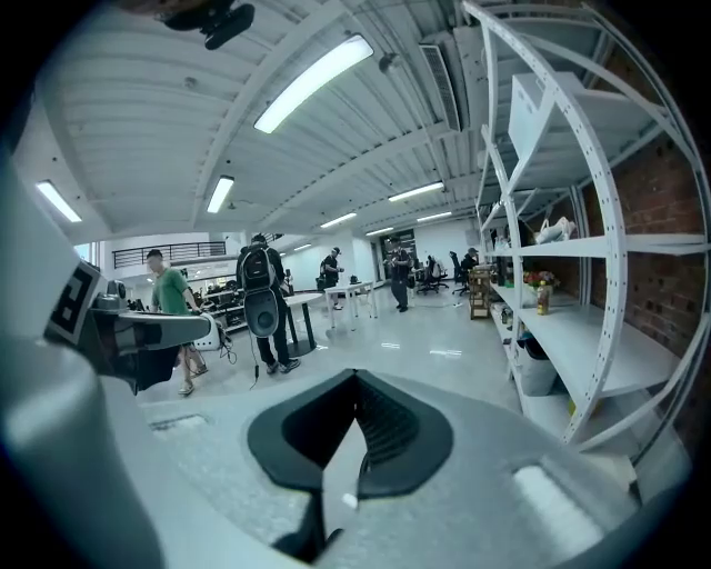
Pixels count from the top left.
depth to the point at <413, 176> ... 3.20 metres
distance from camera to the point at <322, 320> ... 3.68 metres
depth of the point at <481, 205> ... 2.31 metres
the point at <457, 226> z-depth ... 4.44 metres
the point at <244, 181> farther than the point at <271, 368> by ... 0.65 metres
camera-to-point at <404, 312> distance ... 3.39 metres
